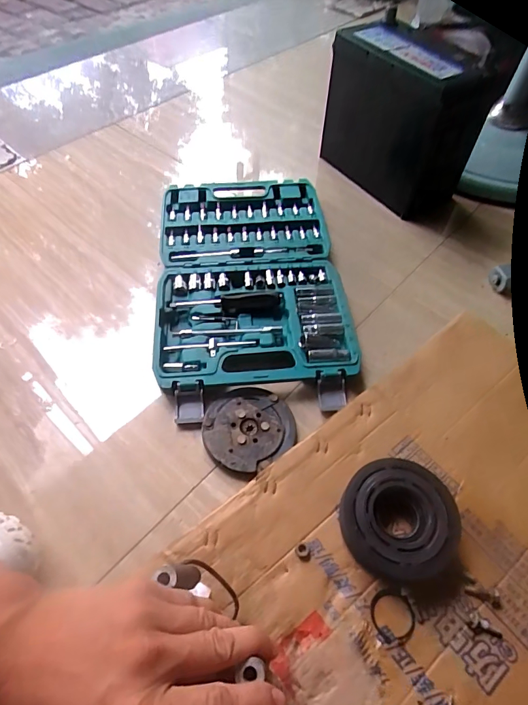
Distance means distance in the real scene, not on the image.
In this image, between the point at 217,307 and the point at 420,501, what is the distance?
0.330 meters

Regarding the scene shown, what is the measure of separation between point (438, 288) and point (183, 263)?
36.7 cm

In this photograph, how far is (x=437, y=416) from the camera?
47.1cm

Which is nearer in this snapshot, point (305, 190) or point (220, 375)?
point (220, 375)

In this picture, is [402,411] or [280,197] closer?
[402,411]

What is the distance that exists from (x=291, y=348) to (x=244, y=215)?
27.1 centimetres

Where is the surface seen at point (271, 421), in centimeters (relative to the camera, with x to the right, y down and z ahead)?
(0.8, 7.7, 46.6)

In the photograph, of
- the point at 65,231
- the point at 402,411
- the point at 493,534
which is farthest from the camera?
the point at 65,231

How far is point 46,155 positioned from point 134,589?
80.0 centimetres

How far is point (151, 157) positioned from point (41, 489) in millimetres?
622

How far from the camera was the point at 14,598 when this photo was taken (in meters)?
0.233

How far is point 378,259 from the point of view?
635mm

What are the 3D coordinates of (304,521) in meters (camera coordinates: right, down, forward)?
(0.039, 0.164, 0.407)

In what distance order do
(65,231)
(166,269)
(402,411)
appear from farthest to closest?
(65,231)
(166,269)
(402,411)

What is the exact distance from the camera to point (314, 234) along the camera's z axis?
2.102ft

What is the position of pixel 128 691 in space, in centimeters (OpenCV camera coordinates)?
(-6.8, 17.0, 21.0)

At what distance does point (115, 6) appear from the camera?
1619 millimetres

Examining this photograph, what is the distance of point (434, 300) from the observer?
59.2cm

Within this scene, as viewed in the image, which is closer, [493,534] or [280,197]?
[493,534]

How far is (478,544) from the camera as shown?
39.4 cm

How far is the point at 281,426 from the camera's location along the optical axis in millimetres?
465

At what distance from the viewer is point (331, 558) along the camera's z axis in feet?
1.283

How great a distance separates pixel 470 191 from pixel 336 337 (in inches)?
16.73
